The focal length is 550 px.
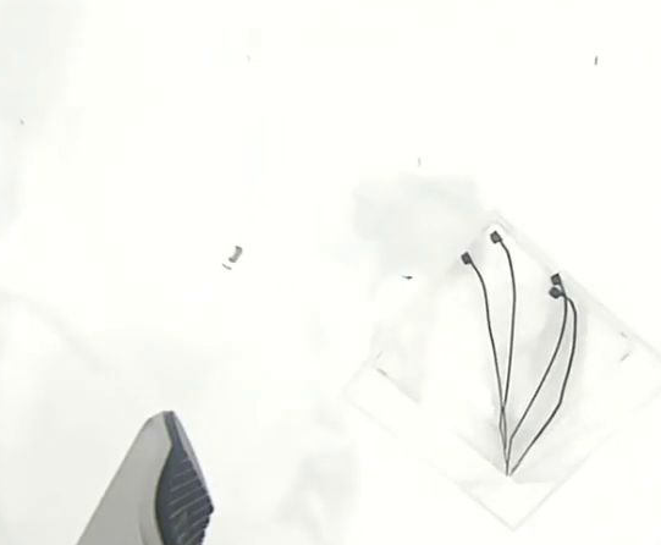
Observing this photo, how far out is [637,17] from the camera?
206mm

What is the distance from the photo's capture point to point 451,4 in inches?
8.82

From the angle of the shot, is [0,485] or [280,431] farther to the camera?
[0,485]

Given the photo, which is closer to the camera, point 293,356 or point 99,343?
point 293,356

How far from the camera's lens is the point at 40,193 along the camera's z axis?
279 mm

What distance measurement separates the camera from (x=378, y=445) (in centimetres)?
25.0

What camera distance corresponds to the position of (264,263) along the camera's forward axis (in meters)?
0.256

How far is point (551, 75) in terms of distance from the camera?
0.216m

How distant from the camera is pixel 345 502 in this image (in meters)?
0.258

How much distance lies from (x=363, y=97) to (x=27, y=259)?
0.553 feet

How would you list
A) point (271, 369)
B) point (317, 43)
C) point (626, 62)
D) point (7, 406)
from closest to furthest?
point (626, 62)
point (317, 43)
point (271, 369)
point (7, 406)

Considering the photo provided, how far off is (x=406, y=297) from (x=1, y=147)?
0.598 ft

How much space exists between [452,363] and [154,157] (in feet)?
0.505

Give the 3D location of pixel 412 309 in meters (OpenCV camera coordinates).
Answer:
(0.038, 0.018, 0.240)

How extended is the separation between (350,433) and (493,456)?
6.9 cm

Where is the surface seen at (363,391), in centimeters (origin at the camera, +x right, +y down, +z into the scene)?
(1.7, 5.7, 25.0)

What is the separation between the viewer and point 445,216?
0.232 meters

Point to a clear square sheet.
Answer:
(621, 383)
